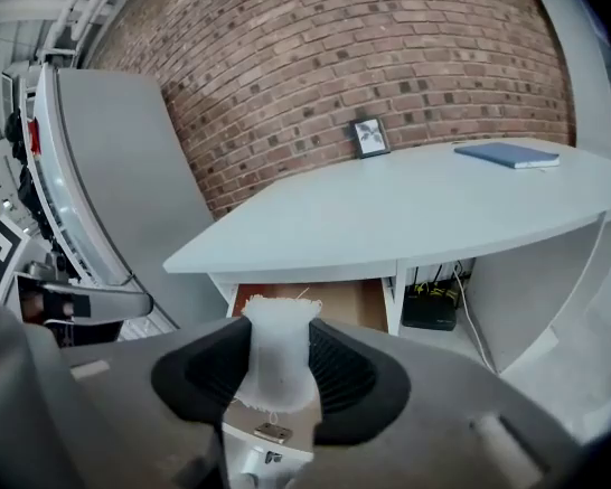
The spot at (219, 274) lies at roughly 287 mm from the camera.
From where the picture was taken, the spot at (133, 235) is about 401 mm away.
The distance between the lens and the spot at (176, 314) is 515 mm.
The z-distance from the camera to the spot at (284, 345) is 95 mm.
Of the spot at (391, 112) and the spot at (383, 271), nearest the camera position is the spot at (383, 271).
Looking through the camera, the spot at (125, 288) is about 344 mm away.
Between the spot at (219, 274) and the spot at (125, 288), the distance is 401 mm.
The spot at (284, 345) lies at a distance from the spot at (176, 314) of about 672 mm.
